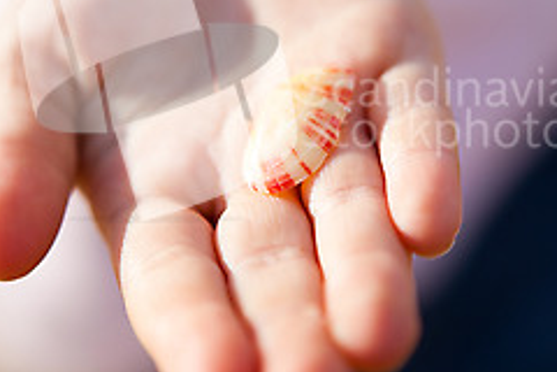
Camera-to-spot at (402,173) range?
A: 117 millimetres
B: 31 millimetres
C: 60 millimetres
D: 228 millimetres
D
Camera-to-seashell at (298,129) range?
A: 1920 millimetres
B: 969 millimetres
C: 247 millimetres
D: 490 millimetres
C
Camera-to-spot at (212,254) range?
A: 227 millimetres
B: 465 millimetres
A
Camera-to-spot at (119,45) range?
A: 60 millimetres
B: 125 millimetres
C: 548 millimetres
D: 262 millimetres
D
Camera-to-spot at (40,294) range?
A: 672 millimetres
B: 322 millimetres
B
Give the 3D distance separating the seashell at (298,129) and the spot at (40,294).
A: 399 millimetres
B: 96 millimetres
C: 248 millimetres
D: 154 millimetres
B
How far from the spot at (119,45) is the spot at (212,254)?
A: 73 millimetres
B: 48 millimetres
B
